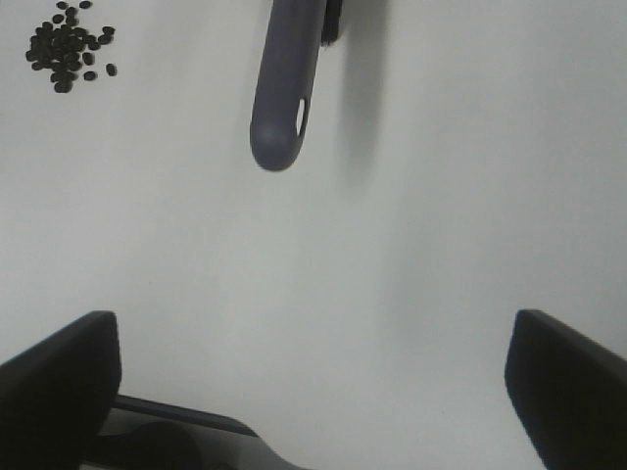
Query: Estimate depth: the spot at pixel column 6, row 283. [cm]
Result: From the lens, the spot at pixel column 6, row 283 is about 40.3 cm away.
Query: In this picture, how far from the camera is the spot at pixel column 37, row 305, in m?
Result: The camera is separated from the spot at pixel column 37, row 305 by 0.398 m.
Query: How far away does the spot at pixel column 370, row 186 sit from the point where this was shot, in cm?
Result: The camera is separated from the spot at pixel column 370, row 186 by 37.7 cm.
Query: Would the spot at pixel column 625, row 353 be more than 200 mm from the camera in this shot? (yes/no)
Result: Yes
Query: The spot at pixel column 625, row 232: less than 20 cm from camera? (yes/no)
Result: No
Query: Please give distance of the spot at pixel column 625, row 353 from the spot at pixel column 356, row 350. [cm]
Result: A straight line from the spot at pixel column 625, row 353 to the spot at pixel column 356, row 350 would be 18.7 cm long.
